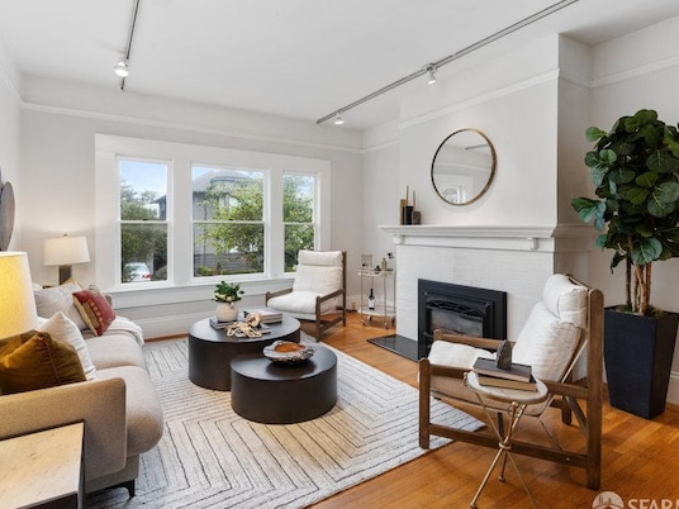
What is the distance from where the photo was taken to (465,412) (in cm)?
280

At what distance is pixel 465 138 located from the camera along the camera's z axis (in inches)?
152

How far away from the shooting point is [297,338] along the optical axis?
3.33m

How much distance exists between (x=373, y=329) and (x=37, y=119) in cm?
437

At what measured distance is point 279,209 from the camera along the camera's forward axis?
5352 mm

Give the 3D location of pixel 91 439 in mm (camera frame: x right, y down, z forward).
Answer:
(-1018, 761, 1531)

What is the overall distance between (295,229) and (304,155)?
107 centimetres

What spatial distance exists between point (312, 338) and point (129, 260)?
2318mm

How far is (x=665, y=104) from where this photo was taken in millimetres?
3073

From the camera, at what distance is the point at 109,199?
4.15 meters

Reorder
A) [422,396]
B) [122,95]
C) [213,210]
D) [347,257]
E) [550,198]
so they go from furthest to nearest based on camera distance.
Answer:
[347,257] → [213,210] → [122,95] → [550,198] → [422,396]

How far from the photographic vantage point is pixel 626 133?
278 centimetres

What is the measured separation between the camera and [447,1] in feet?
8.91

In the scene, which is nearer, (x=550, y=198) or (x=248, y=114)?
(x=550, y=198)

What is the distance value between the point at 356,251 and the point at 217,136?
8.77 feet

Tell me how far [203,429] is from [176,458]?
0.31 metres

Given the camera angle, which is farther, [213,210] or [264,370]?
[213,210]

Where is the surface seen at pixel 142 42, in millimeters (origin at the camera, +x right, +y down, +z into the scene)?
(-1646, -1767, 3141)

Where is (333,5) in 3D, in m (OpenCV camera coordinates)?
(-0.05, -1.73, 2.72)

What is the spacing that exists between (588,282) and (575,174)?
943mm

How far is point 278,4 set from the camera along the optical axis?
106 inches

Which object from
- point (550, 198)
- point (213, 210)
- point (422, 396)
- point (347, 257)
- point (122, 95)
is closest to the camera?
point (422, 396)

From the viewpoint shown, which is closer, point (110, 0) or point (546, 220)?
point (110, 0)
